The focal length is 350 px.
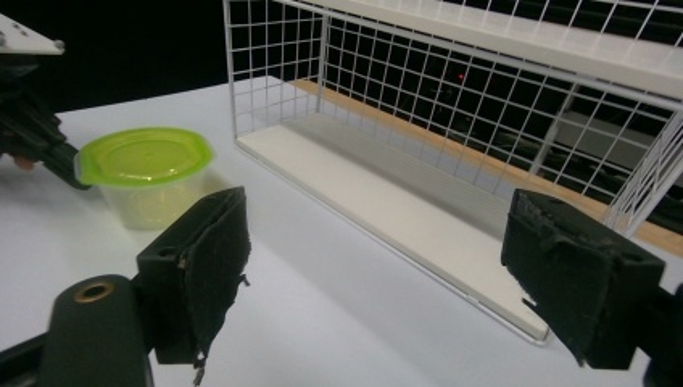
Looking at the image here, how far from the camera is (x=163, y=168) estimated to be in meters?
0.300

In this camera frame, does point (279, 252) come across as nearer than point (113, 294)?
No

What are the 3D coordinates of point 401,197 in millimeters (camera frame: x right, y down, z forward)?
(67, 5, 385)

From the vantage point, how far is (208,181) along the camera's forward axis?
394 millimetres

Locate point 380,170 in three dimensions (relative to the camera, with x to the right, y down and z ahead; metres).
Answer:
(0.049, -0.028, 0.427)

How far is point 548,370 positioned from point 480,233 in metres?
0.132

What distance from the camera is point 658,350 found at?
6.2 cm

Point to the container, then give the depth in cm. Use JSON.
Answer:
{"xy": [147, 171], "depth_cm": 29.2}

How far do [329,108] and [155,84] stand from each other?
38.8cm

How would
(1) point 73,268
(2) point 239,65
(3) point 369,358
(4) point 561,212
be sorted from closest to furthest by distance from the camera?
1. (4) point 561,212
2. (3) point 369,358
3. (1) point 73,268
4. (2) point 239,65

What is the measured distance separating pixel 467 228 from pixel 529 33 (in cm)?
18.4

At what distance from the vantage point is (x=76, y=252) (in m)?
0.290

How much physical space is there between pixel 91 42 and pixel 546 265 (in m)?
0.780

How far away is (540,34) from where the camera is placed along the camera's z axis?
24.8 centimetres

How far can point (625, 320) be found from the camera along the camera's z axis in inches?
2.57

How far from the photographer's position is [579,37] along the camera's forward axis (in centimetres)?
26.2

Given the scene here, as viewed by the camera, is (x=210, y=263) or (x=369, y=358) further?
(x=369, y=358)

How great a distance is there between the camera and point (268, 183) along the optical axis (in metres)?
0.405
